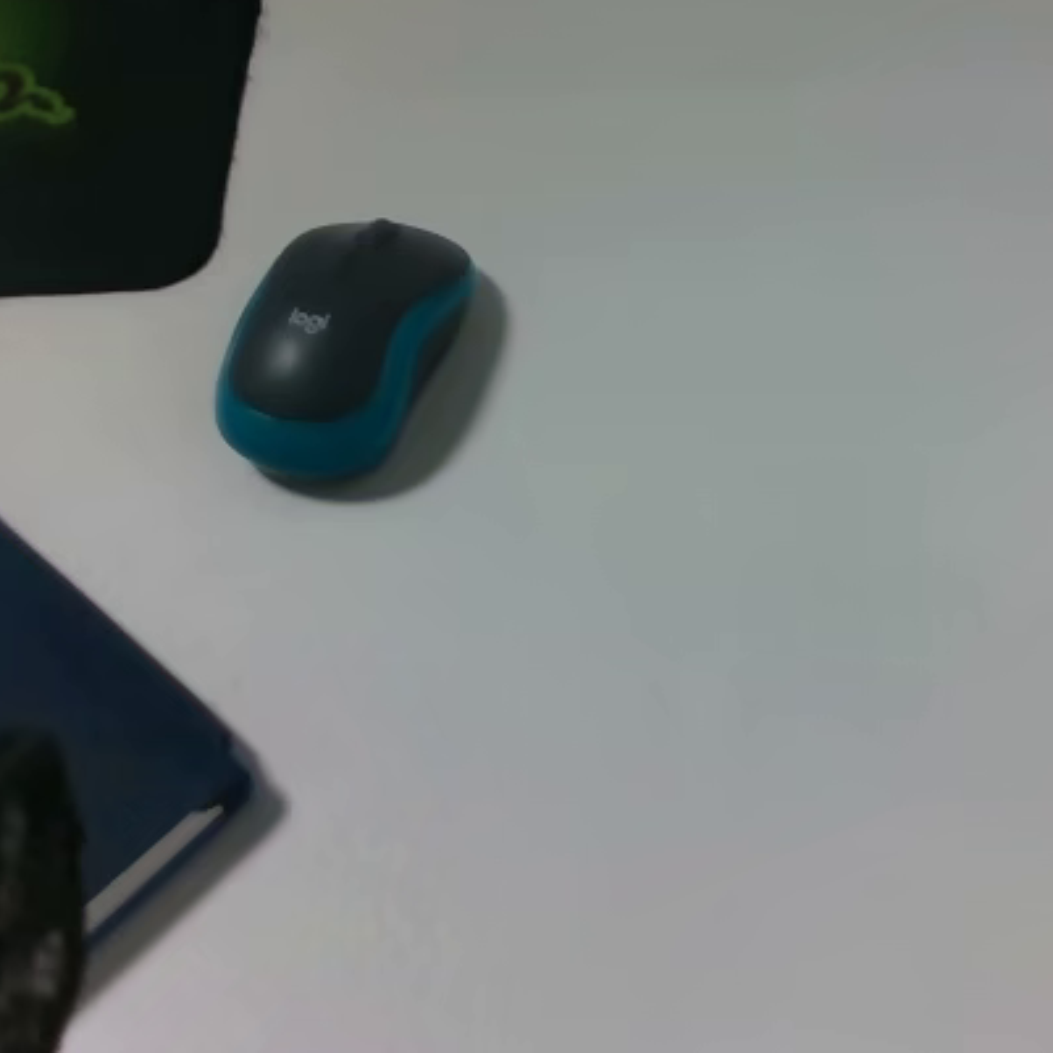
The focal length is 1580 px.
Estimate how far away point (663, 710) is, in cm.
39.9
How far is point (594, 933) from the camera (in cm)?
36.7
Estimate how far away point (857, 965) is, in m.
0.358
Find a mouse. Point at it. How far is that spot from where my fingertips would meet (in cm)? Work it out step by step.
Where the fingertips would meet: pixel (683, 838), depth ≈ 12.0 cm
Mouse: pixel (350, 319), depth ≈ 43.4 cm
Ahead = object depth - fingertip depth = 43.4 - 12.0 = 31.4 cm
Right of the fingertips ≈ -7.9 cm
Down from the fingertips ≈ -6.2 cm
Total distance = √(ahead² + right² + down²) = √(31.4² + (-7.9)² + (-6.2)²) = 33.0 cm
